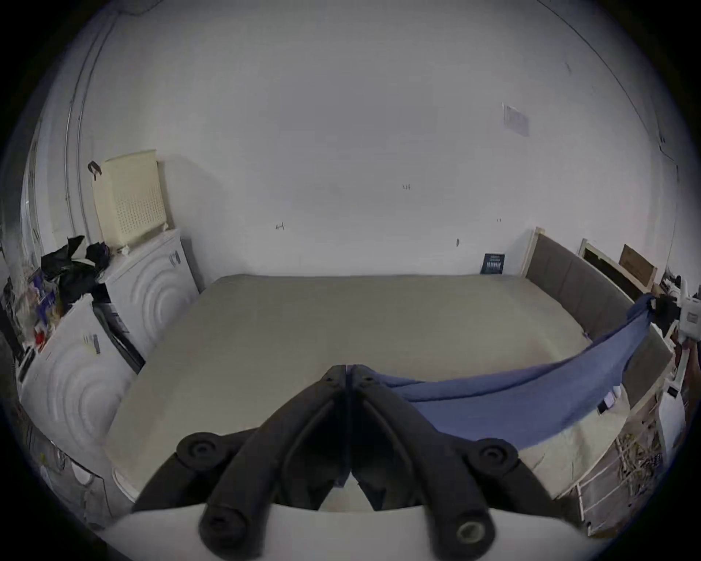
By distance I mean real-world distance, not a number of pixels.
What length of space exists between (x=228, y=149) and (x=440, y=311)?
4.224 ft

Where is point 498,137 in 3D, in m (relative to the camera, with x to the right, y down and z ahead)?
(0.795, -0.776, 0.750)

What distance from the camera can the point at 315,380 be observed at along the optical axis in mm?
560

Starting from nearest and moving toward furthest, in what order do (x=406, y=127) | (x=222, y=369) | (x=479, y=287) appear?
1. (x=222, y=369)
2. (x=406, y=127)
3. (x=479, y=287)

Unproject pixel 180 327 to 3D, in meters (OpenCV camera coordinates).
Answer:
(-0.753, 0.208, 0.703)

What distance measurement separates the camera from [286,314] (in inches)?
32.55

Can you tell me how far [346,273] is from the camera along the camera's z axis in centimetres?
114.9

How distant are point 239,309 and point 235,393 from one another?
17.26 inches

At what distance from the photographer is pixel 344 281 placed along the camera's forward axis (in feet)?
3.496

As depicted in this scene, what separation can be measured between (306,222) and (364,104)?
64.9cm

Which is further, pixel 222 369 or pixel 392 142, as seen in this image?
pixel 392 142

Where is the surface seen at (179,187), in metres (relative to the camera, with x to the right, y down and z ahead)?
(-1.007, -0.549, 0.866)

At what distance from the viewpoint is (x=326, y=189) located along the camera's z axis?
93.2cm

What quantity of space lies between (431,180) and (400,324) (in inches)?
27.99

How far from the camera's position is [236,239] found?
3.432 ft

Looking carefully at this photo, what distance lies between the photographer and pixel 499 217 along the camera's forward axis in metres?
0.983

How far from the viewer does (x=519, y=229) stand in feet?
3.312

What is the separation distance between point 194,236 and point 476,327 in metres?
1.565

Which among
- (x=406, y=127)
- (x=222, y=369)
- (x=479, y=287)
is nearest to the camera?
(x=222, y=369)

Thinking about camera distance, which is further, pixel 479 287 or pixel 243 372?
pixel 479 287

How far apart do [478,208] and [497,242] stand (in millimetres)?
275

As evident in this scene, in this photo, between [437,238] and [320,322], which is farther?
[437,238]

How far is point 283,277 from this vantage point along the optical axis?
3.604 feet
